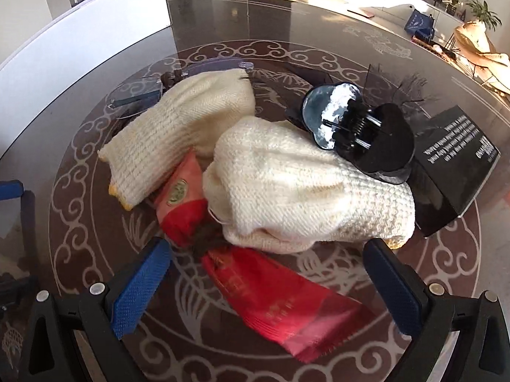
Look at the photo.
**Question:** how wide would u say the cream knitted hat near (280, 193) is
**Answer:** about 0.043 m

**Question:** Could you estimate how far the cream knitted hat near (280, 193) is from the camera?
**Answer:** about 0.074 m

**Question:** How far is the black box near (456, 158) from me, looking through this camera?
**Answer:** about 0.102 m

